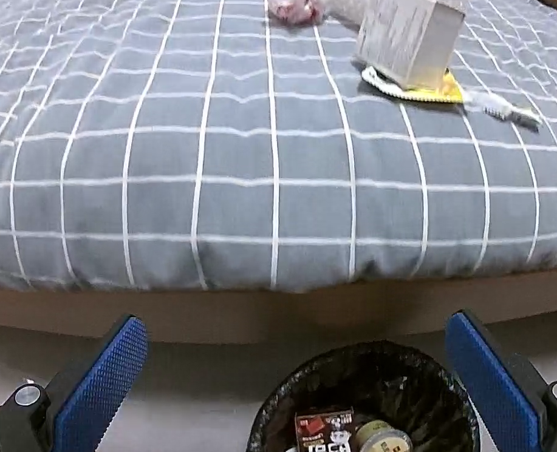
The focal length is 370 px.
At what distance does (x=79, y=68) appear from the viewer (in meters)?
0.28

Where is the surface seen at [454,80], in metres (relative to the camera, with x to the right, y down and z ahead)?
(0.149, -0.125, 0.277)

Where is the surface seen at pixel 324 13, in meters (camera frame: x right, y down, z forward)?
(0.049, -0.232, 0.359)

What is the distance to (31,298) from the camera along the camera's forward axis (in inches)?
12.73

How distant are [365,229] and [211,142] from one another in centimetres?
11.4

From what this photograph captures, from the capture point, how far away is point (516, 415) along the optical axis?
63 millimetres

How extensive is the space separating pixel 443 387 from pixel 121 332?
434 millimetres

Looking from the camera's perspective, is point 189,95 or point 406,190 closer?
point 406,190

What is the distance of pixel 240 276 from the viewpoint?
0.767 feet

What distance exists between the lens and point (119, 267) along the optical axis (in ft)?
0.77

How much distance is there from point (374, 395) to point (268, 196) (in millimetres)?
404

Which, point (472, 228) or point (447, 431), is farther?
point (447, 431)

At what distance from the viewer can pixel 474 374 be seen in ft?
0.29

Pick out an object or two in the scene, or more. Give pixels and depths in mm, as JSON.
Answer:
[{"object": "black-lined trash bin", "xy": [465, 437], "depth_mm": 375}, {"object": "dark carton", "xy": [322, 449], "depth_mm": 510}, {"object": "small white-green wrapper", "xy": [502, 110], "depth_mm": 255}, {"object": "small round cup", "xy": [381, 445], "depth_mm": 491}, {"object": "white box", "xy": [410, 37], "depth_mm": 233}, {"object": "yellow wrapper", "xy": [426, 93], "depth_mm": 257}]

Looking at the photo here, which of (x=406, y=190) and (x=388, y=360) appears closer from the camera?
(x=406, y=190)

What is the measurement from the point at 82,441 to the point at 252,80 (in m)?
0.27

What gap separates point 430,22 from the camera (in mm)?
218

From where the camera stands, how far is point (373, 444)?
0.49 meters
